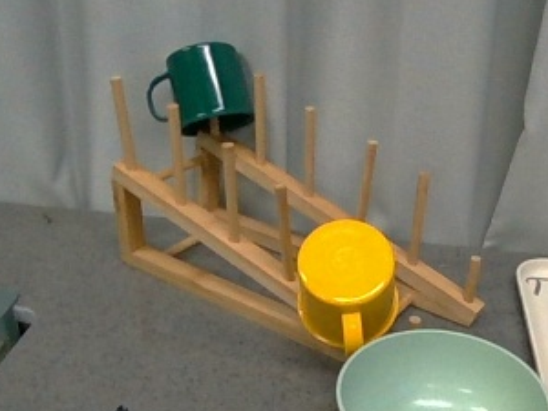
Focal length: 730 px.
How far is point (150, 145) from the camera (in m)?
0.736
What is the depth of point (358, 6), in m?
0.639
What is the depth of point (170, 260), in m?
0.681
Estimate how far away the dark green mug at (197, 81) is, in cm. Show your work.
True span ≈ 7.6 cm
Endpoints: (194, 45), (203, 130)
Apparent span = √((203 - 194)² + (130 - 45)²) = 85 px
Distance = focal length × true span / apparent span = 730 × 7.6 / 85 = 65.3 cm
